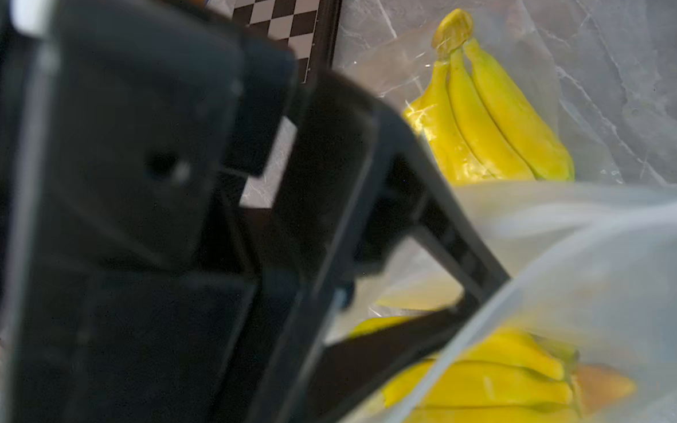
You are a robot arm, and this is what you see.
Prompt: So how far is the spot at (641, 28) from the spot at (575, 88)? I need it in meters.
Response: Approx. 0.083 m.

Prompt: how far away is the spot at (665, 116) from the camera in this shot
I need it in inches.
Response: Approx. 15.0 in.

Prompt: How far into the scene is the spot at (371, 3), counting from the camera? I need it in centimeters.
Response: Approx. 56.2 cm.

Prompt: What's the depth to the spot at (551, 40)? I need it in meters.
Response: Approx. 0.451 m.

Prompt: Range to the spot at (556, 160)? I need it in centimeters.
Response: Approx. 35.8 cm.

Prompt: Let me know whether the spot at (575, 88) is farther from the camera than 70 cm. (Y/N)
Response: N.

